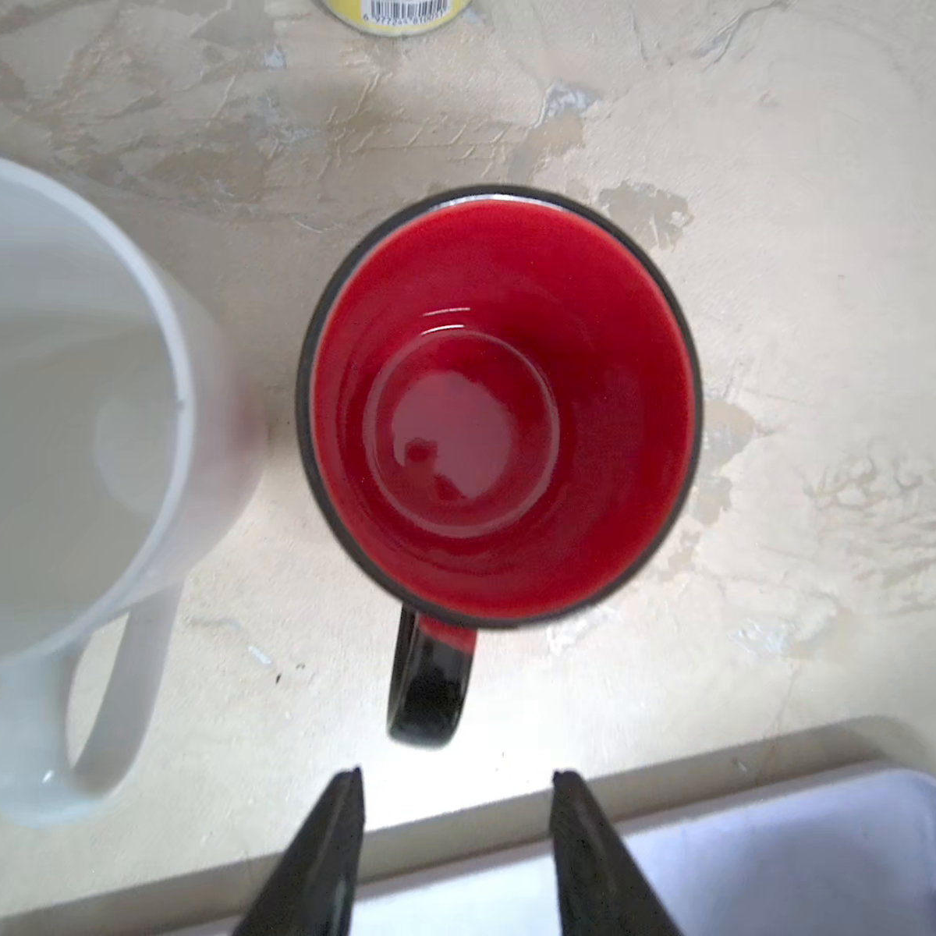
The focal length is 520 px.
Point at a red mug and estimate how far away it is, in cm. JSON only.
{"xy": [501, 378], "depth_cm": 19.3}
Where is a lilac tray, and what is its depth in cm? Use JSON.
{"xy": [834, 852], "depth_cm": 20.6}
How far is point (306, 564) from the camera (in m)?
0.189
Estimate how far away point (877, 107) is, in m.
0.221
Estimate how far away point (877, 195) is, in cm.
22.0
